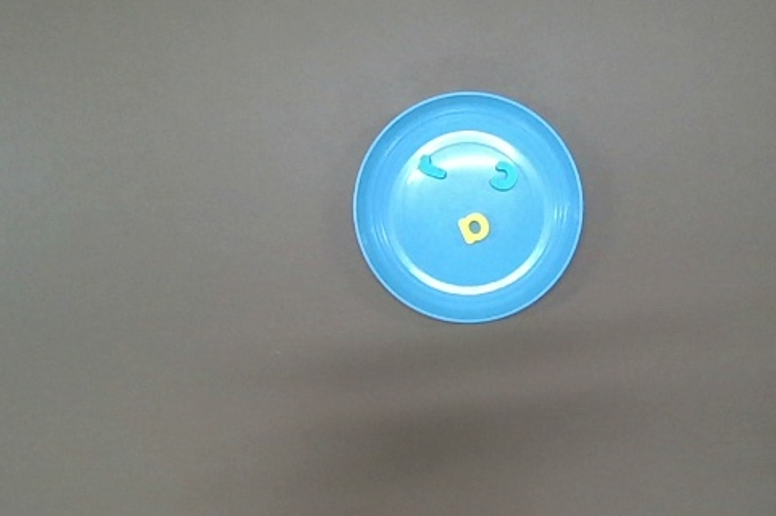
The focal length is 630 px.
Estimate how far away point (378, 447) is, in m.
0.591
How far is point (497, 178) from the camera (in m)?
0.552
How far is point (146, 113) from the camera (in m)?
0.550
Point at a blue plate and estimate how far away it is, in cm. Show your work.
Pixel: (415, 249)
Edges: (352, 208), (584, 208)
Size in pixels = 584 - 352 = 232 px
Real size: about 20.1 cm
Distance from the camera = focal length * real size / size in pixels = 630 * 20.1 / 232 = 54.6 cm
